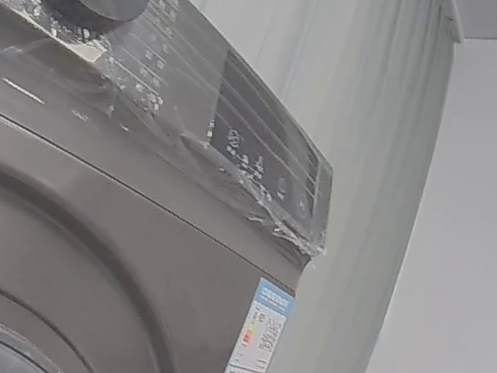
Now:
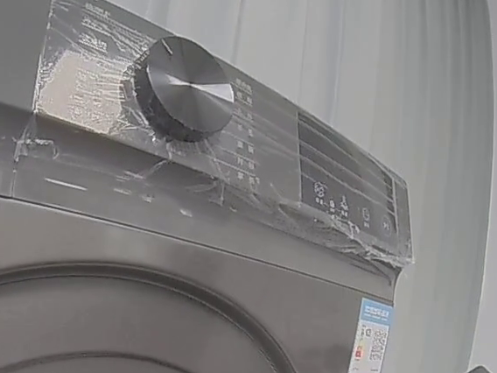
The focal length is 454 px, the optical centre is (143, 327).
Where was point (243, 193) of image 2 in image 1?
[141, 110]
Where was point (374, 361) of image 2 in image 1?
[262, 351]
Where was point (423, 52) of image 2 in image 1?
[380, 79]
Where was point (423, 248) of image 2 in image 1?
[337, 258]
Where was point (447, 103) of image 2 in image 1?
[390, 135]
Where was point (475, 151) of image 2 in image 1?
[406, 187]
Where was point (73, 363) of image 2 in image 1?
out of view
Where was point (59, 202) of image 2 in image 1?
out of view
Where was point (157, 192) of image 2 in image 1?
[31, 77]
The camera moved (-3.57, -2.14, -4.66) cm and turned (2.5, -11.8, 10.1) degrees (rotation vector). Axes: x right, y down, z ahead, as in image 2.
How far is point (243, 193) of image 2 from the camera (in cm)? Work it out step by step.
Match in image 1: (141, 110)
Lens distortion: too large to triangulate
Estimated depth ≈ 26.8 cm
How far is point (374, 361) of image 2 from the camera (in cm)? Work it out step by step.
Match in image 1: (262, 351)
Lens distortion: too large to triangulate
Estimated depth ≈ 40.4 cm
